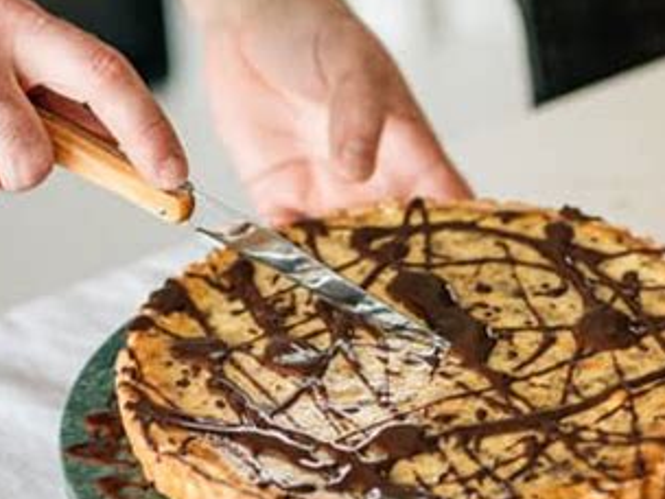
Which one is more in the foreground, the chocolate-drizzled tart or the spot at pixel (55, 340)?
the chocolate-drizzled tart
Depth to the knife located at (224, 228), please.
132.0 cm
What depth does the camera see the spot at pixel (534, 370) at?
120.3 cm
Compute the depth of the spot at pixel (650, 419) in camera coordinates.
116.5 cm
For this image, determine the depth of the spot at pixel (432, 465).
114.4 cm
